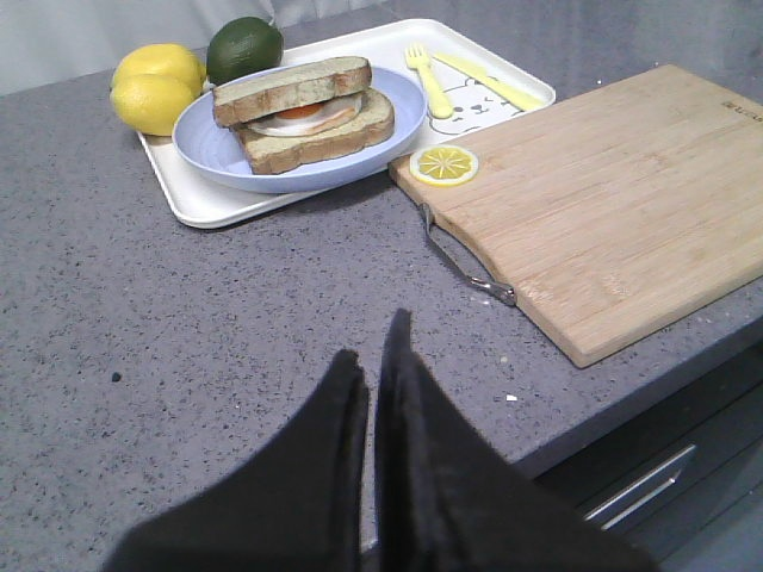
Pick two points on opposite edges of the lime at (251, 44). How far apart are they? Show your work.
True size ≈ 8.1 cm
Edge pixels: (207, 59), (282, 34)
Size in the image = √((282 − 207)² + (59 − 34)²) = 79 px
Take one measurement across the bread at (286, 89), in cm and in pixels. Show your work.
True size ≈ 13.4 cm
Edge pixels: (213, 109), (370, 68)
Size in the image = √((370 − 213)² + (109 − 68)²) = 162 px
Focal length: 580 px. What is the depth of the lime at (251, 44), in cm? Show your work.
Distance from the camera = focal length × true size ÷ size in the image = 580 × 8.1 ÷ 79 = 59.5 cm
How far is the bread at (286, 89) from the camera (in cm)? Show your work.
Distance from the camera = focal length × true size ÷ size in the image = 580 × 13.4 ÷ 162 = 48.0 cm
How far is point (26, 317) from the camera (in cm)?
40.4
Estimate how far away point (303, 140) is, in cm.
48.7
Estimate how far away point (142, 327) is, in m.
0.392
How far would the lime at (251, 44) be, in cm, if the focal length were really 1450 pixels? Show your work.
Distance from the camera = focal length × true size ÷ size in the image = 1450 × 8.1 ÷ 79 = 148.7 cm
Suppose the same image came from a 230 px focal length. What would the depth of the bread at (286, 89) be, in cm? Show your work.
Distance from the camera = focal length × true size ÷ size in the image = 230 × 13.4 ÷ 162 = 19.0 cm
